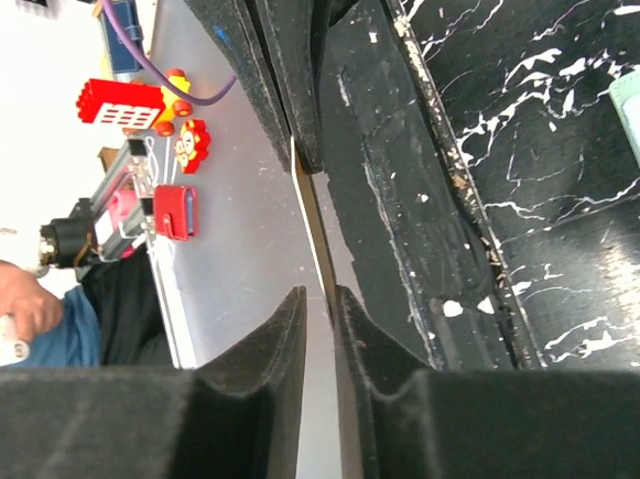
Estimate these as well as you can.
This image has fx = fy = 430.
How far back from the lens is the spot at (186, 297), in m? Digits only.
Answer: 0.673
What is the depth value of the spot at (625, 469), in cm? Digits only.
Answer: 2.9
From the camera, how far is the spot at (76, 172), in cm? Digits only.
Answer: 215.6
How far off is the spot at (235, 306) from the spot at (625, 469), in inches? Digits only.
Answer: 22.1
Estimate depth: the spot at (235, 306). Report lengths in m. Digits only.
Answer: 0.570
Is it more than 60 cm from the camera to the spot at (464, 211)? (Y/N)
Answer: N
